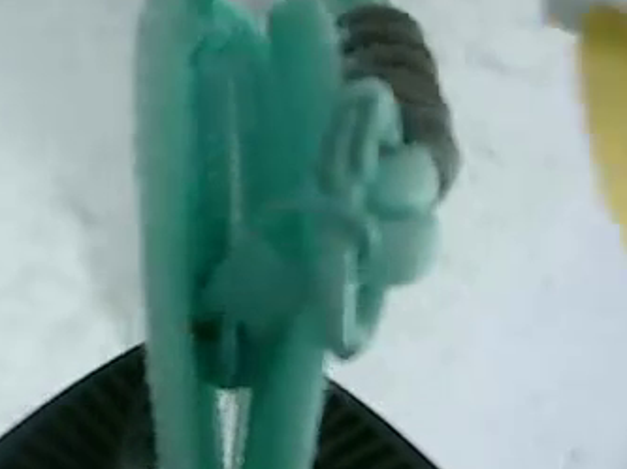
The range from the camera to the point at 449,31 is 30 centimetres.
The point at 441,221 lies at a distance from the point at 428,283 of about 3 centimetres.
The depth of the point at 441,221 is 33 centimetres.
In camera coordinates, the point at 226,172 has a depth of 11 centimetres.
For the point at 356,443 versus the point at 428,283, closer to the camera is the point at 356,443.
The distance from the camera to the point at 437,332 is 36 centimetres.
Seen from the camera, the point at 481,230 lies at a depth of 34 centimetres.
